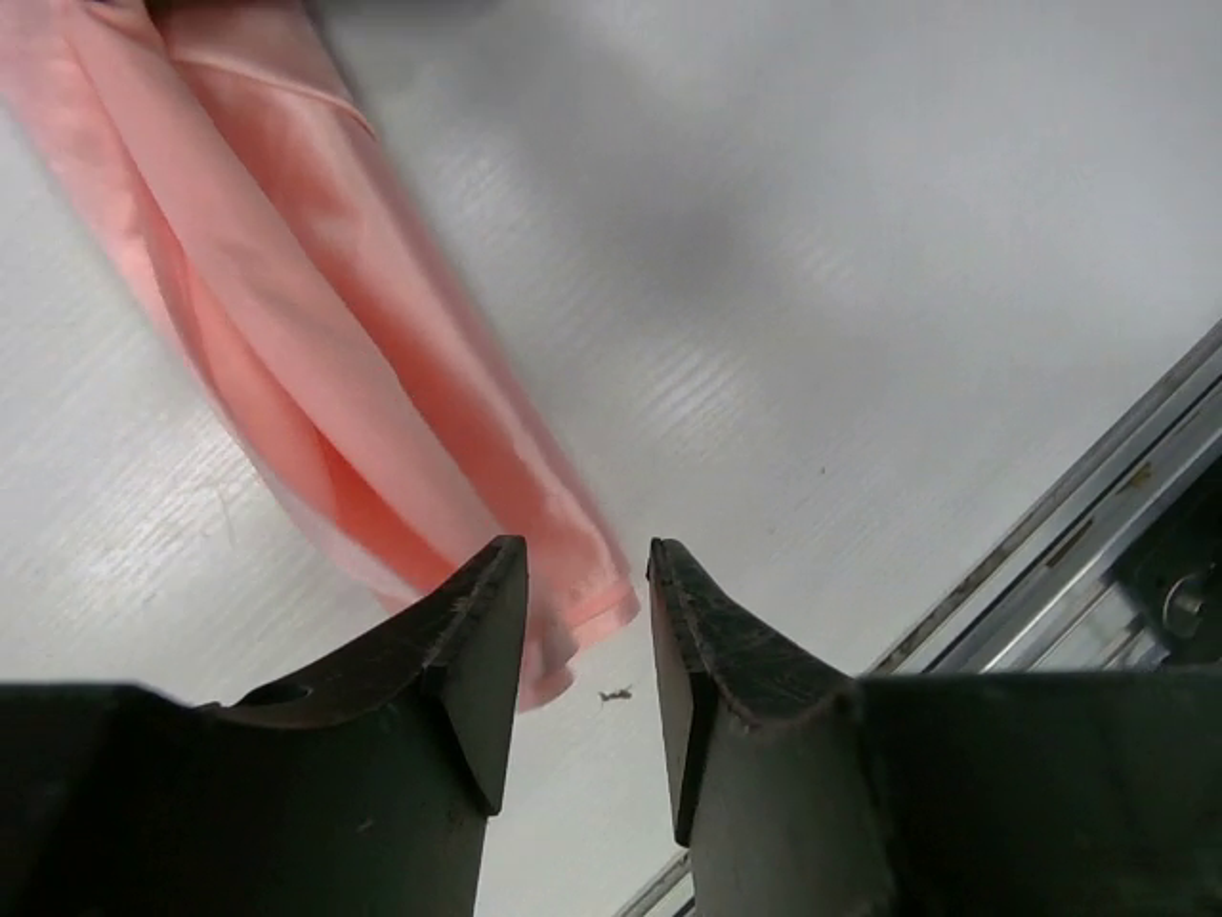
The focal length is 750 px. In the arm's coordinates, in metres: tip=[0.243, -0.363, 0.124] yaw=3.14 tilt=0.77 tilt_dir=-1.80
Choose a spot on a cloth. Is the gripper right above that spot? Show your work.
Cloth: at (201, 132)
Spot straight below the gripper: (535, 476)
Error right in the picture ≈ -0.089 m
Error up in the picture ≈ 0.099 m
Picture right, in the arm's axes = (cos(yaw), sin(yaw)) = (cos(3.14), sin(3.14)) = (-1.000, 0.002)
Picture up, in the arm's axes = (-sin(yaw), cos(yaw)) = (-0.002, -1.000)
Move = error right × picture right + error up × picture up = -0.089 × (-1.000, 0.002) + 0.099 × (-0.002, -1.000) = (0.089, -0.099) m
Target = tip + move = (0.243, -0.363) + (0.089, -0.099) = (0.332, -0.462) m
Distance to move = √(0.089² + (-0.099)²) = 0.133 m
Lined up (within 0.02 m)? 0.133 ≥ 0.02, so no
